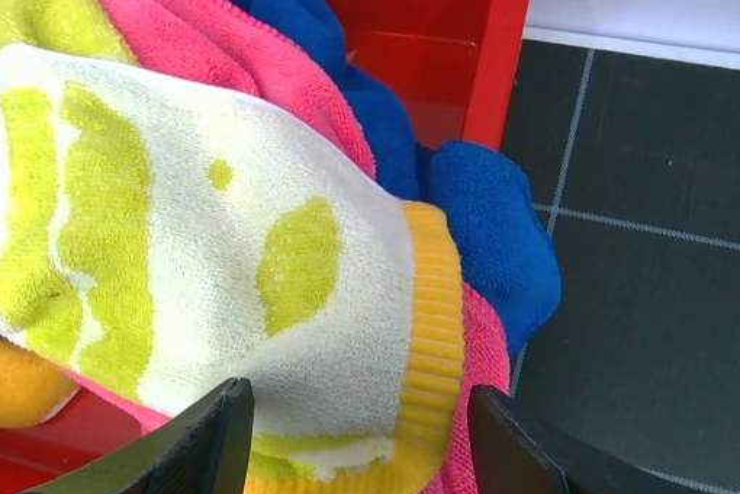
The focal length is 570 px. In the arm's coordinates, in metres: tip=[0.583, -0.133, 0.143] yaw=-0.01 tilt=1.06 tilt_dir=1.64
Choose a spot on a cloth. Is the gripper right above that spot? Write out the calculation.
Cloth: at (218, 246)
Where the gripper would land: (360, 398)
Offset right in the picture ≈ -0.039 m
Offset up in the picture ≈ 0.042 m
Picture right, in the arm's axes = (cos(yaw), sin(yaw)) = (cos(-0.01), sin(-0.01)) = (1.000, -0.010)
Picture up, in the arm's axes = (-sin(yaw), cos(yaw)) = (0.010, 1.000)
Move = offset right * picture right + offset up * picture up = -0.039 * (1.000, -0.010) + 0.042 * (0.010, 1.000) = (-0.039, 0.042) m
Target = tip + move = (0.583, -0.133) + (-0.039, 0.042) = (0.544, -0.091) m
Length of the move = sqrt((-0.039)^2 + 0.042^2) = 0.057 m
Lined up (within 0.02 m)? 0.057 >= 0.02, so no
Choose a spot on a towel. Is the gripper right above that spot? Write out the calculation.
Towel: at (183, 31)
Where the gripper would land: (360, 398)
Offset right in the picture ≈ -0.061 m
Offset up in the picture ≈ 0.122 m
Picture right, in the arm's axes = (cos(yaw), sin(yaw)) = (cos(-0.01), sin(-0.01)) = (1.000, -0.010)
Picture up, in the arm's axes = (-sin(yaw), cos(yaw)) = (0.010, 1.000)
Move = offset right * picture right + offset up * picture up = -0.061 * (1.000, -0.010) + 0.122 * (0.010, 1.000) = (-0.060, 0.123) m
Target = tip + move = (0.583, -0.133) + (-0.060, 0.123) = (0.523, -0.010) m
Length of the move = sqrt((-0.060)^2 + 0.123^2) = 0.137 m
Lined up (within 0.02 m)? 0.137 >= 0.02, so no
